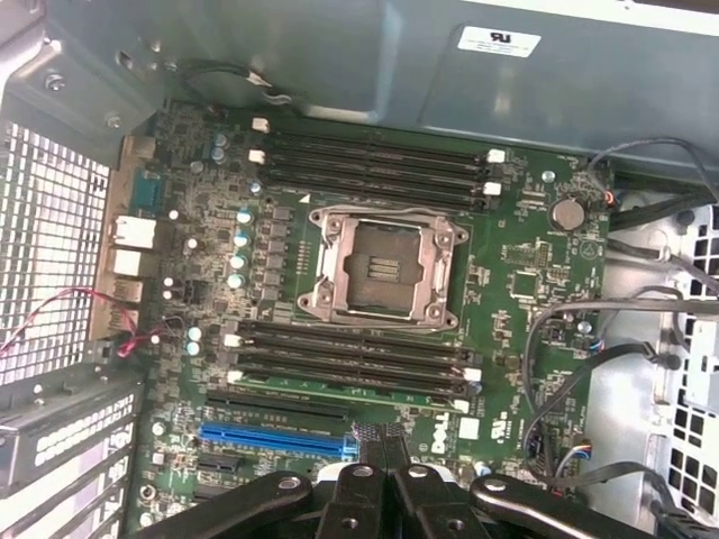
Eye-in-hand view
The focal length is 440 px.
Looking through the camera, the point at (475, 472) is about 28.7 cm away.
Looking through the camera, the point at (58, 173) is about 21.2 cm away.
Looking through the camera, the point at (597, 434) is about 30.3 cm away.
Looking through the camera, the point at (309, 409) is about 27.8 cm away.
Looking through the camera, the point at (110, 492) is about 26.3 cm away.
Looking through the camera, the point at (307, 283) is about 29.0 cm away.
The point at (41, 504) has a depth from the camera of 20.1 cm.
